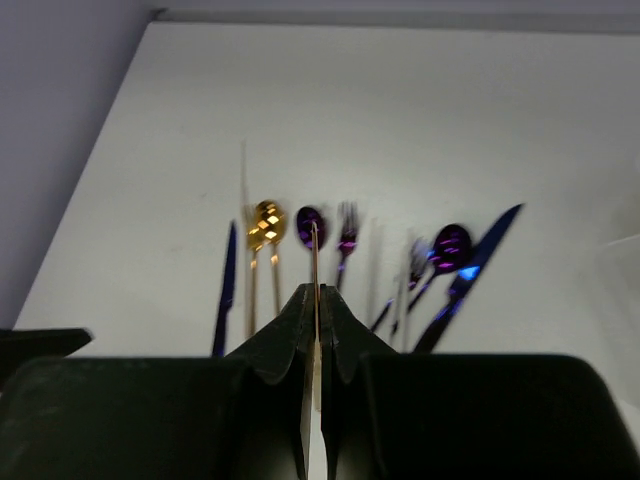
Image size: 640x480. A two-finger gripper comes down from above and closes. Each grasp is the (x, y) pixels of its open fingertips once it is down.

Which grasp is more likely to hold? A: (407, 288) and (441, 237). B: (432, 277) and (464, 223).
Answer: B

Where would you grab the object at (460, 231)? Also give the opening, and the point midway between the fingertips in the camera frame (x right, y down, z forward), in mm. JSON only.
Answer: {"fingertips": [[418, 262], [482, 239]], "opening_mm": 67, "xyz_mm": [137, 13, 404]}

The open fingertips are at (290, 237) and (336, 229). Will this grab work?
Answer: Yes

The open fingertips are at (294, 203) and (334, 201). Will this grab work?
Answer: No

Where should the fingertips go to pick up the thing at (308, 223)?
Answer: [[288, 237], [339, 224]]

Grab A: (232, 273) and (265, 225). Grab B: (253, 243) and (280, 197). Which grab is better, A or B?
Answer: B

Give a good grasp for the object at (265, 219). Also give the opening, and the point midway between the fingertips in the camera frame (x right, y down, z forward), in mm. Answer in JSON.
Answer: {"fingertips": [[254, 246], [286, 197]], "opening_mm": 75, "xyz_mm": [-58, -20, 501]}

